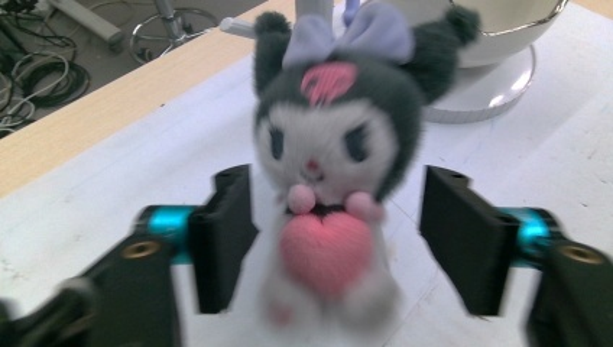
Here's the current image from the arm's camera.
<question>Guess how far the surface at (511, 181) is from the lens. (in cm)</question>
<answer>That's 22.6 cm.</answer>
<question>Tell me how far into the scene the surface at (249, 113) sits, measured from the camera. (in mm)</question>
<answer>It's 256 mm away.</answer>
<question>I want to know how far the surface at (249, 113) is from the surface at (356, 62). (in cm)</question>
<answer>Around 14.3 cm, point to point.</answer>
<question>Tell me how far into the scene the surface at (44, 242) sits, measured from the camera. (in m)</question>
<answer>That's 0.204 m.</answer>
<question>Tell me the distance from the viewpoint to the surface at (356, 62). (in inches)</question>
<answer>Maybe 5.1 in.</answer>
